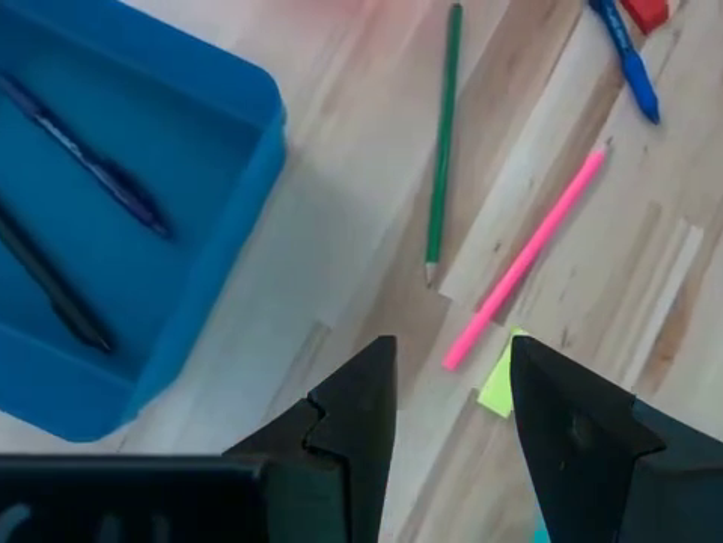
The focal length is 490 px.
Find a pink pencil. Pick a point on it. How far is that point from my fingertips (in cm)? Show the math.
Where the fingertips would meet: at (462, 361), depth ≈ 11.0 cm
Pink pencil: at (527, 257), depth ≈ 29.1 cm
Forward = object depth − fingertip depth = 29.1 − 11.0 = 18.1 cm
Right of the fingertips ≈ 5.6 cm
Down from the fingertips ≈ -3.0 cm
Total distance = √(forward² + right² + down²) = √(18.1² + 5.6² + (-3.0)²) = 19.2 cm
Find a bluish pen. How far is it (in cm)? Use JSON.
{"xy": [80, 151], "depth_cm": 27.4}
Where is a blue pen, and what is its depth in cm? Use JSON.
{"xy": [625, 61], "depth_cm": 30.6}
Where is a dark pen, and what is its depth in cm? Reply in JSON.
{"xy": [23, 249], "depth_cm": 26.8}
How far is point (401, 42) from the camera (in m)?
0.30
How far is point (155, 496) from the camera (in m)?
0.04
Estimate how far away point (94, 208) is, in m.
0.28
